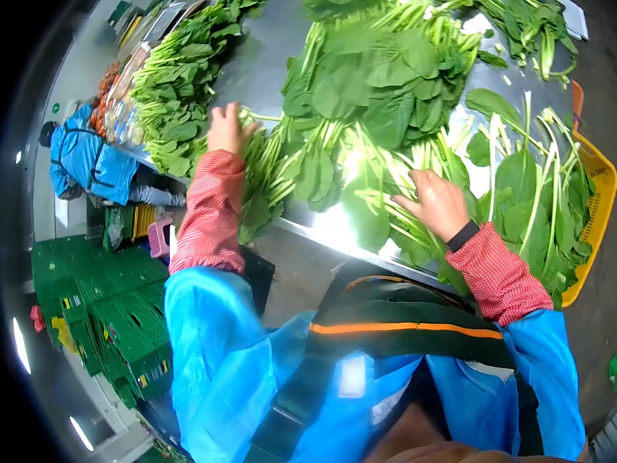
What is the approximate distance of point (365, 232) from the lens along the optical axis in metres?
0.482

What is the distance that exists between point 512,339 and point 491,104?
0.480 m

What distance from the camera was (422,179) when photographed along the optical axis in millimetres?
327

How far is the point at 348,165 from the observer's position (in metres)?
0.506

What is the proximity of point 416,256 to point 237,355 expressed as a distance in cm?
40.4

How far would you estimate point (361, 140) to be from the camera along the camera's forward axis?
1.553 ft

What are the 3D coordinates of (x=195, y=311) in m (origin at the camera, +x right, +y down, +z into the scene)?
(-0.136, 0.090, 0.242)

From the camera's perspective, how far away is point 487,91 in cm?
35.2

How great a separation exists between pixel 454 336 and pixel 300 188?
401mm

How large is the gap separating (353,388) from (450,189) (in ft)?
0.985

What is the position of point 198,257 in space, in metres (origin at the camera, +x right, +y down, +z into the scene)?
(-0.158, 0.035, 0.311)

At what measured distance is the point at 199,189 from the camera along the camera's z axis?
0.377 meters

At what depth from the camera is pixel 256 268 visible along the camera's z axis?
1558 mm

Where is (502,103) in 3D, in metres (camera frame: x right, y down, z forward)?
(0.420, -0.300, 0.342)

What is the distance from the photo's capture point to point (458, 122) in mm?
443

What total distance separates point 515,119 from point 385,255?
1.494ft

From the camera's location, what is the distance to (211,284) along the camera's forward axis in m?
0.279

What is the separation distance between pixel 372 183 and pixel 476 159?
23.6 cm
